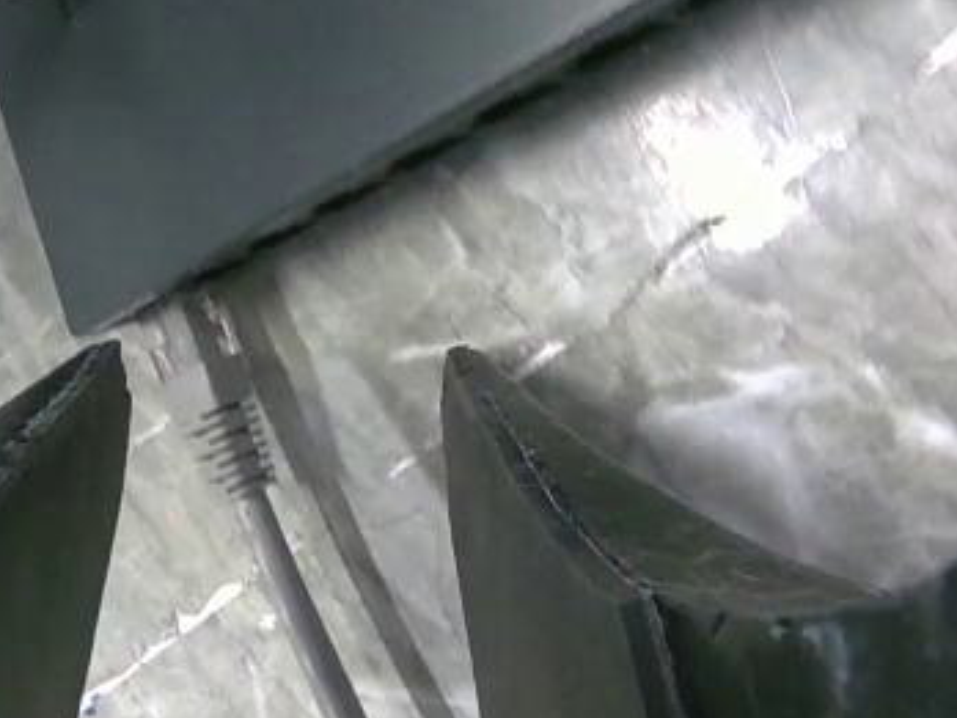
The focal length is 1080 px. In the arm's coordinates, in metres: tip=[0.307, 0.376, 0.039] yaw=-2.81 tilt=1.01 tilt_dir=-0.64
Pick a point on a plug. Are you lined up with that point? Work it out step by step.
Plug: at (218, 419)
Spot straight below the gripper: (383, 351)
Gap right in the picture: about -0.021 m
Gap up in the picture: about -0.012 m
Picture right, in the arm's axes = (cos(yaw), sin(yaw)) = (cos(-2.81), sin(-2.81)) = (-0.946, -0.326)
Picture up, in the arm's axes = (-sin(yaw), cos(yaw)) = (0.326, -0.946)
Move = gap right * picture right + gap up * picture up = -0.021 * (-0.946, -0.326) + (-0.012) * (0.326, -0.946) = (0.016, 0.018) m
Target = tip + move = (0.307, 0.376) + (0.016, 0.018) = (0.323, 0.394) m
Distance to move = sqrt(0.016^2 + 0.018^2) = 0.024 m
Lined up (within 0.02 m)? 0.024 >= 0.02, so no
